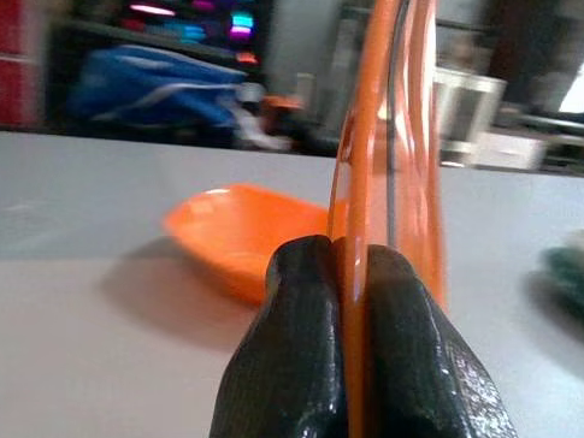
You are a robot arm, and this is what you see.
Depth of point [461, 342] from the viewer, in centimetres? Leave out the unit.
6.7
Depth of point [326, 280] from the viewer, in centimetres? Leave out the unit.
7.3
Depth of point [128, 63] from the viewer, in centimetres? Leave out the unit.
84.4
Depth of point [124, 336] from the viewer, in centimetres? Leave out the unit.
35.8
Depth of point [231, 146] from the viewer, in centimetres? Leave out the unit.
91.4
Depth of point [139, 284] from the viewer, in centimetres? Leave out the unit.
41.6
